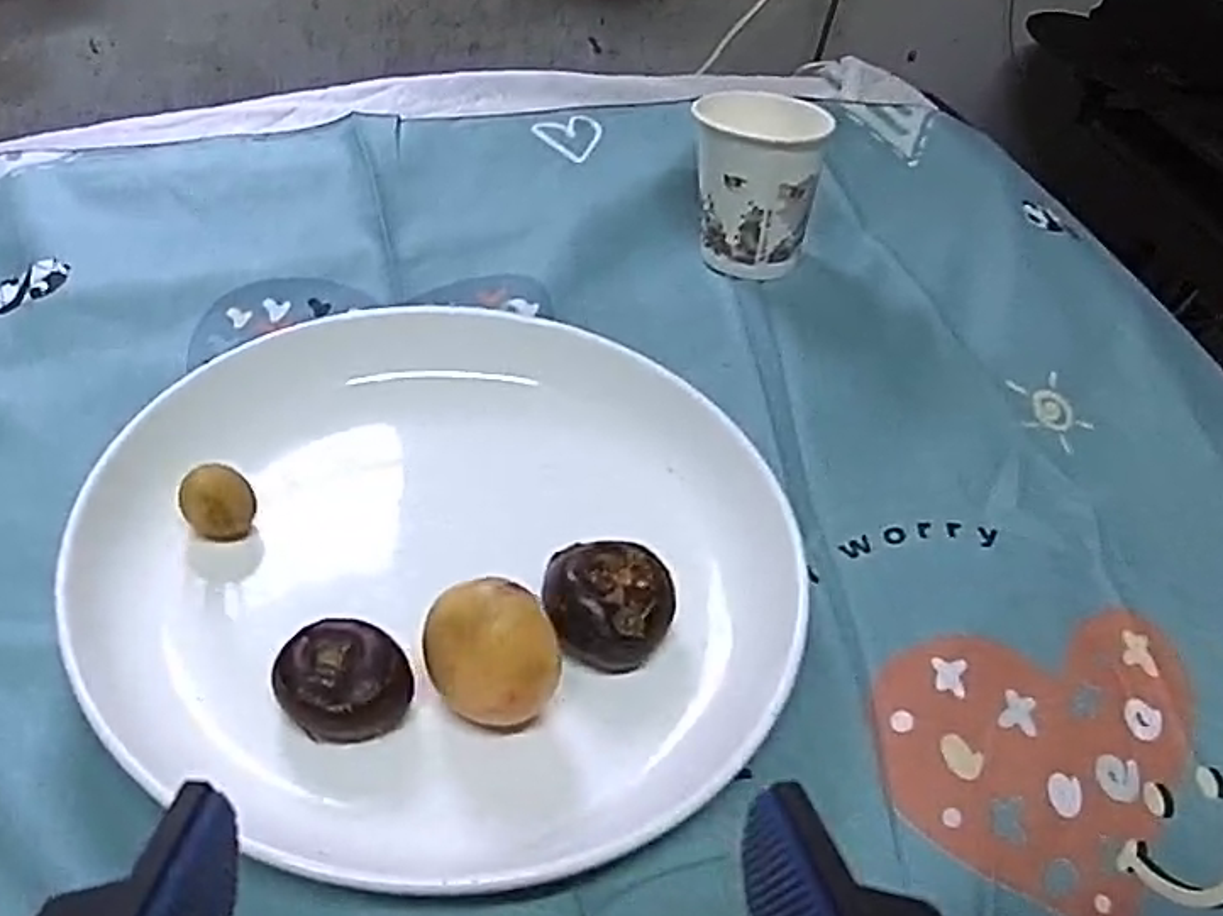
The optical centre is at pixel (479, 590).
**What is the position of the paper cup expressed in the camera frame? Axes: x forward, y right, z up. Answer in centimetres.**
(47.4, 13.2, 16.6)

